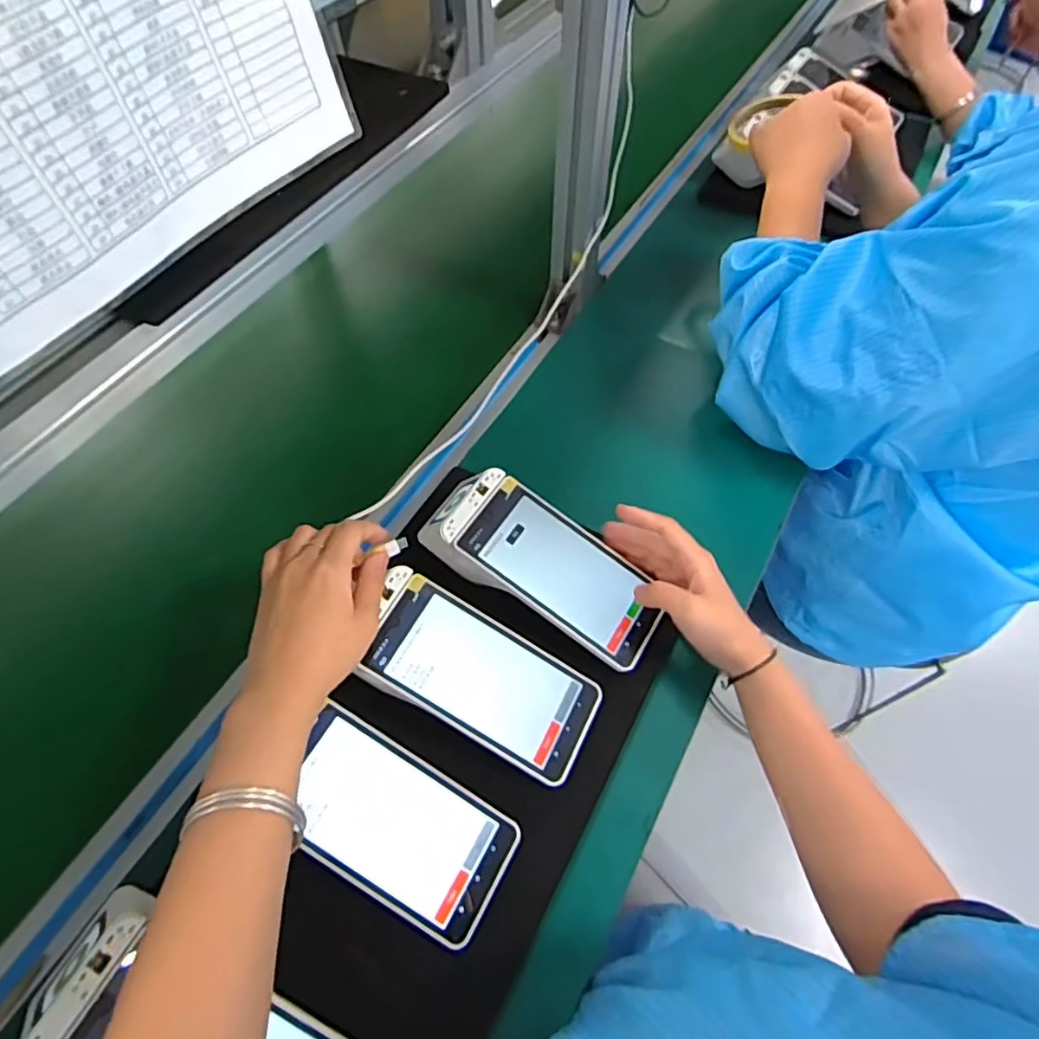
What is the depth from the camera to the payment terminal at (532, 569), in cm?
50.1
